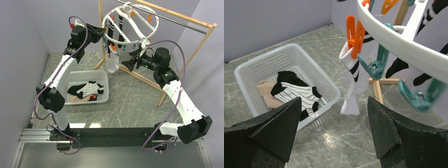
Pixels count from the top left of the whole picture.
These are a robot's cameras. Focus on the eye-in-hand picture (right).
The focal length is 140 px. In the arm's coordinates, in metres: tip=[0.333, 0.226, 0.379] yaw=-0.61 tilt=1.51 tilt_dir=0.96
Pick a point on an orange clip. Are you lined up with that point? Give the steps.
Orange clip: pixel (353, 34)
Going straight down, the gripper lands at: (333, 156)
Error right in the image ≈ 0.025 m
Error up in the image ≈ 0.100 m
Image right, in the arm's axes = (cos(yaw), sin(yaw)) = (cos(-0.61), sin(-0.61)) = (0.820, -0.573)
Image up, in the arm's axes = (-sin(yaw), cos(yaw)) = (0.573, 0.820)
Move = error right × image right + error up × image up = 0.025 × (0.820, -0.573) + 0.100 × (0.573, 0.820) = (0.078, 0.068) m
New position = tip + move = (0.333, 0.226) + (0.078, 0.068) = (0.411, 0.294) m
Length of the move = √(0.078² + 0.068²) = 0.103 m
Lined up (within 0.02 m)? 0.103 ≥ 0.02, so no
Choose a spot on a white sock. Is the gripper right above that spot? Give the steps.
White sock: pixel (350, 92)
Going straight down, the gripper lands at: (333, 156)
Error right in the image ≈ 0.032 m
Error up in the image ≈ 0.077 m
Image right, in the arm's axes = (cos(yaw), sin(yaw)) = (cos(-0.61), sin(-0.61)) = (0.820, -0.573)
Image up, in the arm's axes = (-sin(yaw), cos(yaw)) = (0.573, 0.820)
Move = error right × image right + error up × image up = 0.032 × (0.820, -0.573) + 0.077 × (0.573, 0.820) = (0.070, 0.045) m
New position = tip + move = (0.333, 0.226) + (0.070, 0.045) = (0.403, 0.271) m
Length of the move = √(0.070² + 0.045²) = 0.083 m
Lined up (within 0.02 m)? 0.083 ≥ 0.02, so no
